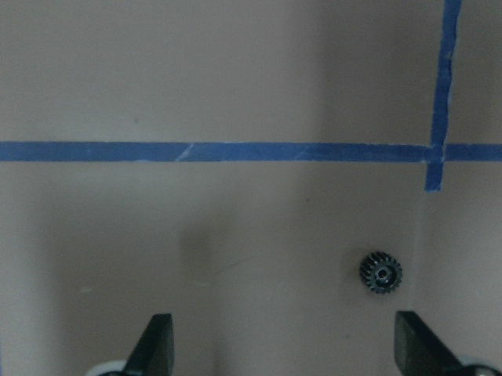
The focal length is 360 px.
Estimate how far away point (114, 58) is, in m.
0.179
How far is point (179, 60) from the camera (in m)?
0.182
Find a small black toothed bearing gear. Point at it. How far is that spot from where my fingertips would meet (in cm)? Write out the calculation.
Where the fingertips would meet: at (281, 319), depth: about 16.0 cm
Small black toothed bearing gear: at (380, 272), depth: about 20.7 cm
Forward = object depth - fingertip depth = 20.7 - 16.0 = 4.7 cm
Right of the fingertips: about 6.0 cm
Down from the fingertips: about -1.0 cm
Total distance = sqrt(forward^2 + right^2 + down^2) = sqrt(4.7^2 + 6.0^2 + (-1.0)^2) = 7.7 cm
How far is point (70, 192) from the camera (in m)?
0.187
